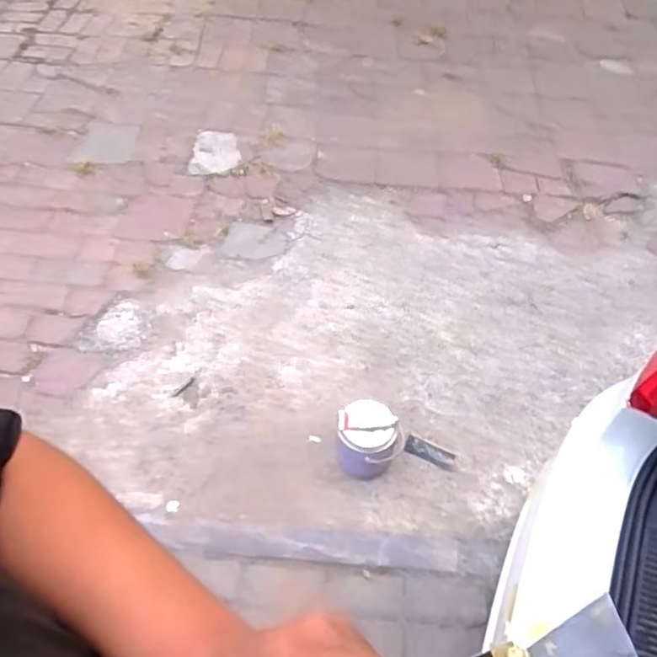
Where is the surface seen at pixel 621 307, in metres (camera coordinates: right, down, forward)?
(0.975, -0.069, 2.001)

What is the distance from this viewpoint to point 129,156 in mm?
2490

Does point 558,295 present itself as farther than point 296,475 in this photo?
Yes

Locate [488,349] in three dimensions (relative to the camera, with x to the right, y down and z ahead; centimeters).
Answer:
(49.8, 6.4, 187.4)

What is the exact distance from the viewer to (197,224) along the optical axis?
7.267ft

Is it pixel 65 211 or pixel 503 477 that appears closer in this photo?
pixel 503 477

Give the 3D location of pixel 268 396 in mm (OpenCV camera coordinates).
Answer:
(-179, 202, 1790)

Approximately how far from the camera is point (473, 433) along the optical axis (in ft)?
5.629

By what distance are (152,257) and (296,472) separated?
3.195ft

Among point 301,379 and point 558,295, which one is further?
point 558,295

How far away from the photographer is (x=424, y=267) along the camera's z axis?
6.961 ft

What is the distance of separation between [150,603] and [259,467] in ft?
4.317

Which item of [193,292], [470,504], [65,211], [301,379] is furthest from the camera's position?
[65,211]

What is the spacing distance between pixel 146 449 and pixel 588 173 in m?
1.963

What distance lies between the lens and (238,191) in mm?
2372

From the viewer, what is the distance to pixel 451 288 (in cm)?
205.7

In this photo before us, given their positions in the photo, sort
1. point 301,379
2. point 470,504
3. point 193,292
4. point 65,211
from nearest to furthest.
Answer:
point 470,504 < point 301,379 < point 193,292 < point 65,211

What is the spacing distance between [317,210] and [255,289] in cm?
44.8

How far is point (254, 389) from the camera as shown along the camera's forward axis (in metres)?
1.795

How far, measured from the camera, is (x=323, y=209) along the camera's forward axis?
7.549 feet

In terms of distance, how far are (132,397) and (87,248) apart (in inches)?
25.51

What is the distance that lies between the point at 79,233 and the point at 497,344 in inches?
58.75

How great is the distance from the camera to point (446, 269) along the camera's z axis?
6.940 feet
